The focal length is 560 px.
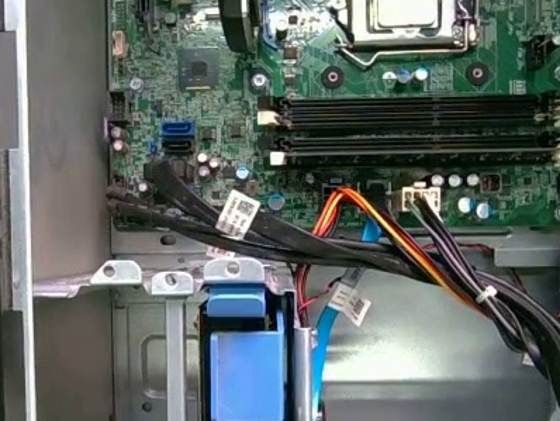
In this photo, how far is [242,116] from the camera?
301 mm

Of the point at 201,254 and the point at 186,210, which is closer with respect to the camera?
the point at 186,210

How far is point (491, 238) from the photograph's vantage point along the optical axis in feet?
1.009

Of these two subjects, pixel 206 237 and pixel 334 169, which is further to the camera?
pixel 334 169

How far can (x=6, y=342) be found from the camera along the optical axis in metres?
0.144

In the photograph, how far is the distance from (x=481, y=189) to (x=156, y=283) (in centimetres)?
19.7

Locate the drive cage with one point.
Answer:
(159, 383)

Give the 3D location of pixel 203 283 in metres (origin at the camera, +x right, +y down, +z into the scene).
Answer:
(-0.022, 0.021, 0.159)

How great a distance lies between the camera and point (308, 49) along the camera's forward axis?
0.305 m

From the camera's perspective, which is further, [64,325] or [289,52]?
[289,52]

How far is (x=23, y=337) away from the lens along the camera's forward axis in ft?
0.480

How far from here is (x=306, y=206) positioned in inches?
11.74

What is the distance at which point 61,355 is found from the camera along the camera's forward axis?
227 millimetres

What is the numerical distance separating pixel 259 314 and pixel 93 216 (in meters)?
0.148

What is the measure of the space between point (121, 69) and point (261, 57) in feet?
0.247

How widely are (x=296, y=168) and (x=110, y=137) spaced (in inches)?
3.93

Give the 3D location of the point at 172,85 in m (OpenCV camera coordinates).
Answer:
(-0.058, -0.067, 0.302)

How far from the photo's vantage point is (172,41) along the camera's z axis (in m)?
0.304
